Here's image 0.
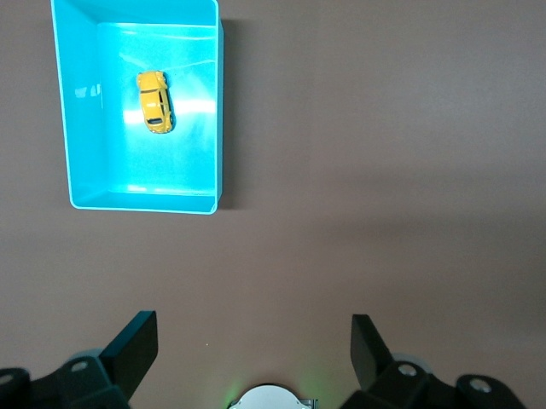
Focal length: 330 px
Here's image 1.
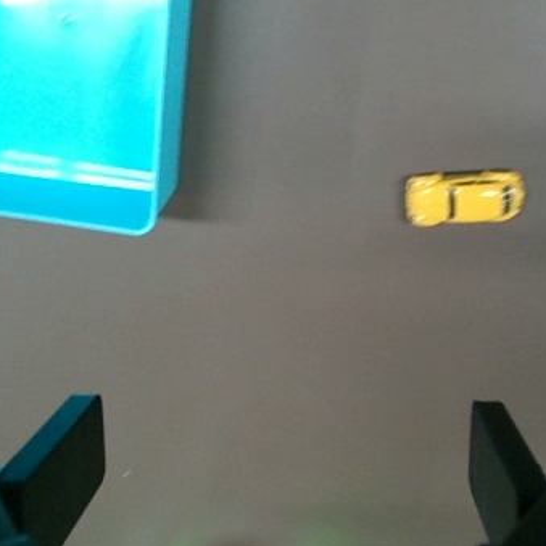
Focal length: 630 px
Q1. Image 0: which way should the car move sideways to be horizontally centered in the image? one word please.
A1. right

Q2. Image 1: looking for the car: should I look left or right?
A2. right

